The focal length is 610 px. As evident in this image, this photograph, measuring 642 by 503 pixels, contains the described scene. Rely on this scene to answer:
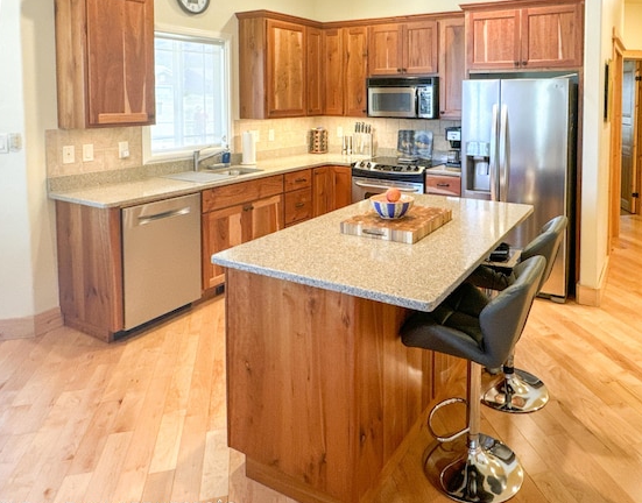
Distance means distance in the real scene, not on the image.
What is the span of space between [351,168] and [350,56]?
1205 millimetres

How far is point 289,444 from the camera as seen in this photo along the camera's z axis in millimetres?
2281

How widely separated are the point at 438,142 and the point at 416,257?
383 centimetres

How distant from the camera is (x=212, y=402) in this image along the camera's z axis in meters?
3.12

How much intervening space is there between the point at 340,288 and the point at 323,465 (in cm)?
70

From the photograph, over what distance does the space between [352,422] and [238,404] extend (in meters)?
0.53

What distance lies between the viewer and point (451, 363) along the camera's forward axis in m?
3.24

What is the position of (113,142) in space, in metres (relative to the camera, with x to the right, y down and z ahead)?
(-1.47, -0.77, 4.34)

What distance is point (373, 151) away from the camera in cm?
628

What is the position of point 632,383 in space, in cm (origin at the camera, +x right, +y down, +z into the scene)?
(169, 72, 324)

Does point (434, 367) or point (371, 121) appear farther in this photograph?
point (371, 121)

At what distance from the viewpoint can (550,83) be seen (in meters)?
4.31

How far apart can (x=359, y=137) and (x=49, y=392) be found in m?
4.09

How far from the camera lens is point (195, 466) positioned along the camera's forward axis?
2572 mm

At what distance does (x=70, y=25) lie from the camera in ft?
12.3

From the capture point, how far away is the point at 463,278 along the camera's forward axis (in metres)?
2.10

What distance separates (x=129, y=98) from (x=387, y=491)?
2978 millimetres

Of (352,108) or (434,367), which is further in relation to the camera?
(352,108)

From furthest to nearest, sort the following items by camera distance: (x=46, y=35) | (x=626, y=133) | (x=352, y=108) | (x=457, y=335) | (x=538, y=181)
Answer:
(x=626, y=133) → (x=352, y=108) → (x=538, y=181) → (x=46, y=35) → (x=457, y=335)

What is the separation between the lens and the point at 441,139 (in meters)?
5.86

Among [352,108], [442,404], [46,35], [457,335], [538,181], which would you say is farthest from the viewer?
[352,108]

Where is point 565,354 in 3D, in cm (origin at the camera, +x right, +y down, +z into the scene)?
(148, 62, 363)
